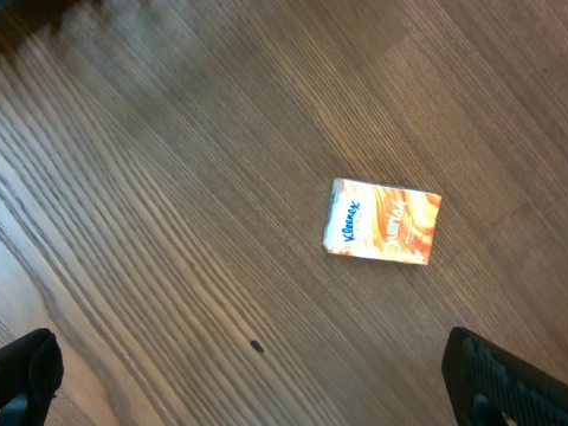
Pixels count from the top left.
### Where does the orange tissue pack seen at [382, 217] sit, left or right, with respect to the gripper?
right

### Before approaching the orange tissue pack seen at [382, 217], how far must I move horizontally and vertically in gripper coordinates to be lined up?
right: 0.090 meters, down: 0.046 meters

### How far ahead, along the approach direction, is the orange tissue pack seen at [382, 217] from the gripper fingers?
around 0.165 meters

